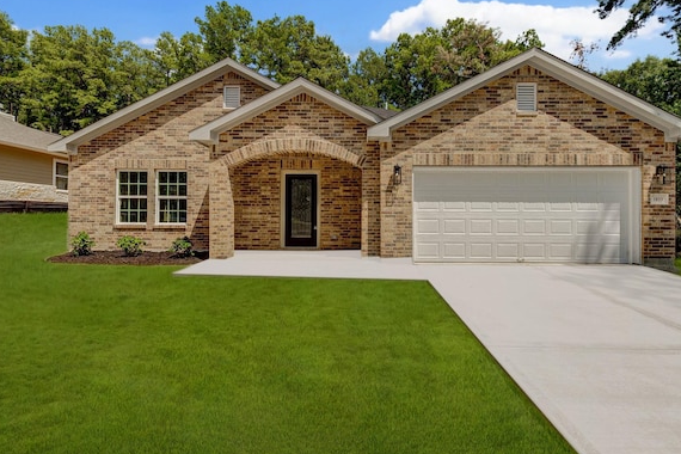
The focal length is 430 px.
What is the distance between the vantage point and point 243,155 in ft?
39.1

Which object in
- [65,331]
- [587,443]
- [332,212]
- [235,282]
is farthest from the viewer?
[332,212]

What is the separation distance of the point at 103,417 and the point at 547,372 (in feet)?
13.0

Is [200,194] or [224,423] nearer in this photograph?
[224,423]

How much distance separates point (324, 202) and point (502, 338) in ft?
30.9

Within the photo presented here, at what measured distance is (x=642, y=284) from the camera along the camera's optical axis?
8.63 metres

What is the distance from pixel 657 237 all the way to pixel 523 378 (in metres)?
9.42

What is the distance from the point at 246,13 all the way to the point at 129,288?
3702cm

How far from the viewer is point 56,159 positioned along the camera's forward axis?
2452cm

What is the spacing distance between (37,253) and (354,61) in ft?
129

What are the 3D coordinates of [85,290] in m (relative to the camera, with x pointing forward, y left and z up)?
(8.41, 4.83, -1.21)

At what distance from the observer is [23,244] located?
47.5ft

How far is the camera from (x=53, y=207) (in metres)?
21.4

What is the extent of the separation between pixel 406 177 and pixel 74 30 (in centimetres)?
4289

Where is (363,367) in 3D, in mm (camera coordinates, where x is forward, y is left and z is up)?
(4443, -243, -1435)

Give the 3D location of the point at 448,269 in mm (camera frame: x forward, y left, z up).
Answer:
(10459, -2646, -1032)

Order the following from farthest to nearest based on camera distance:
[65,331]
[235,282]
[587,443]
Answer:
1. [235,282]
2. [65,331]
3. [587,443]

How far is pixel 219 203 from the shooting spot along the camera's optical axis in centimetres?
1200

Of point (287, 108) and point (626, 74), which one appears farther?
point (626, 74)

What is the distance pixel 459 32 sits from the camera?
3619cm

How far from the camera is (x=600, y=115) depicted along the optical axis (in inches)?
430

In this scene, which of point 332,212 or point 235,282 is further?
point 332,212

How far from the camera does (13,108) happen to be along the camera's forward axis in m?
44.0
